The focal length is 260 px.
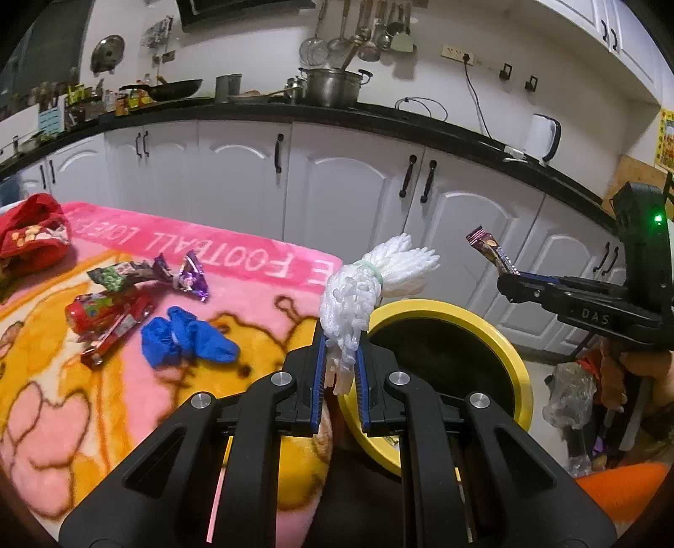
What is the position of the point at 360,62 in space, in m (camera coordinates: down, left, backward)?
(-0.957, -0.111, -0.925)

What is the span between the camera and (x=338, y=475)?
17.7 cm

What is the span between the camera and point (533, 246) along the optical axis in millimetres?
644

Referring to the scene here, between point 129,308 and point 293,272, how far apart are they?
198mm

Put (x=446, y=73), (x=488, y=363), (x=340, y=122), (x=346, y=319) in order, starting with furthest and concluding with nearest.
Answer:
(x=446, y=73) > (x=340, y=122) > (x=488, y=363) > (x=346, y=319)

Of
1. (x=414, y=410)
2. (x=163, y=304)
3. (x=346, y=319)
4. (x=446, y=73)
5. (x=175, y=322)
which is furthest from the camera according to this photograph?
(x=446, y=73)

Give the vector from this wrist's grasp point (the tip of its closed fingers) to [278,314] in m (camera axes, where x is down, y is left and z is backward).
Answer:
(0.012, 0.059, -0.126)

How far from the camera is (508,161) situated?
509mm

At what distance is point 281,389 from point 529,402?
0.34 meters

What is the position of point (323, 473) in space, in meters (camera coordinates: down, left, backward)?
(0.157, 0.010, -0.153)

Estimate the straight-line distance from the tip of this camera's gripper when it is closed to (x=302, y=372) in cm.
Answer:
4.6

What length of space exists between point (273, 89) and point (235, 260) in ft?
3.98

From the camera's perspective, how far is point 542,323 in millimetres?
767

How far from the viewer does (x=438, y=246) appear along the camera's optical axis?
2.471ft

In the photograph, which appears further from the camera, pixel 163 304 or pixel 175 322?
pixel 163 304

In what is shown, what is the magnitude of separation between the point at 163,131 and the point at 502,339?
1270 mm

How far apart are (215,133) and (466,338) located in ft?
3.07

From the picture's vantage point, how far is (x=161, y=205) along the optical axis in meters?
1.01

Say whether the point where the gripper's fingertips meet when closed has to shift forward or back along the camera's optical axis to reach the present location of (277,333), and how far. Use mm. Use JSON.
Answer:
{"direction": "forward", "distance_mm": 106}

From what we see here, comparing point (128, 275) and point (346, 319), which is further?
point (128, 275)

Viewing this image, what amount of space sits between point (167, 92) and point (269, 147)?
784mm

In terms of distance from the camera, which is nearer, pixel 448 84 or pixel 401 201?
pixel 401 201

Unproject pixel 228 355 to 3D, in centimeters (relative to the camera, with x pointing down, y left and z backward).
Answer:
(7.1, 8.8, -18.9)

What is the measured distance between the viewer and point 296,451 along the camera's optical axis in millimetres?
153

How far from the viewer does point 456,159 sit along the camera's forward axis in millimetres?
599

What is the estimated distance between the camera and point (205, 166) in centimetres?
82.9

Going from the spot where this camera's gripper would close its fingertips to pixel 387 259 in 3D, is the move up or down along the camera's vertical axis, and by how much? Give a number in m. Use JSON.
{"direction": "up", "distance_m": 0.040}
